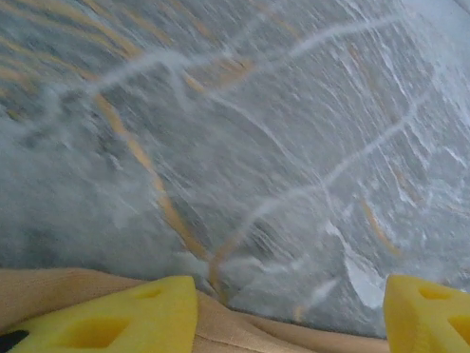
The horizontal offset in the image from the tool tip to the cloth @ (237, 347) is 1.4 cm left.
